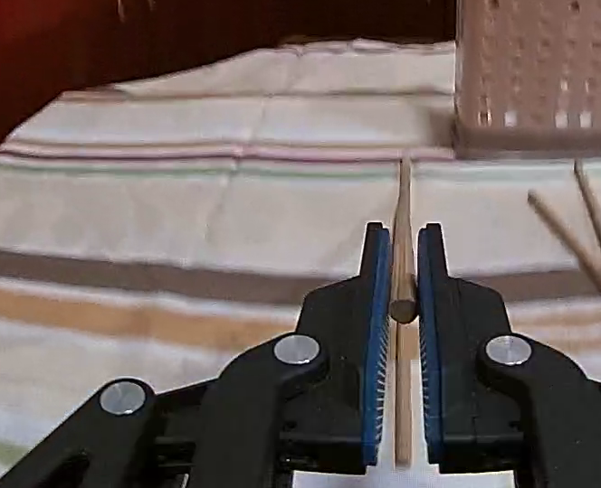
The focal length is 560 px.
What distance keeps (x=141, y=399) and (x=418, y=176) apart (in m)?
0.33

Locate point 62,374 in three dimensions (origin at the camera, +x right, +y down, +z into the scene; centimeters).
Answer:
(-12.3, 7.2, 26.6)

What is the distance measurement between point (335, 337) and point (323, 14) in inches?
41.44

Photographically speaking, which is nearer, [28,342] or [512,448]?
[512,448]

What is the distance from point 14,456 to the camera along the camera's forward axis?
0.740 ft

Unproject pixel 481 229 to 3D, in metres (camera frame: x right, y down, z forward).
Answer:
(0.110, -0.007, 0.329)

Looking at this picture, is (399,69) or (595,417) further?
(399,69)

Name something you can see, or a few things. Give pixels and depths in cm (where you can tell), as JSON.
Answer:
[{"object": "pink perforated utensil holder", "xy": [573, 64], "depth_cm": 33.4}, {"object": "wooden chopstick", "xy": [403, 245]}, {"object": "striped tablecloth", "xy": [134, 317], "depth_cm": 29.7}]

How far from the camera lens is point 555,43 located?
0.33 meters

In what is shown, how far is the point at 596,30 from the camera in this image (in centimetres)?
31.5

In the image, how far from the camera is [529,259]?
30.3 cm

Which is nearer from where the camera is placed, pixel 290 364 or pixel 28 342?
pixel 290 364

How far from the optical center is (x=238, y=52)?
100.8 cm

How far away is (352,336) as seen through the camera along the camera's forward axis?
0.09 metres

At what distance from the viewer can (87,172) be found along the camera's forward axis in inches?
16.60

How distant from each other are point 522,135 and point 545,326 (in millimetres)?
170

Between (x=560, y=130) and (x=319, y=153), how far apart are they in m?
0.18

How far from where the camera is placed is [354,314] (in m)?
0.09
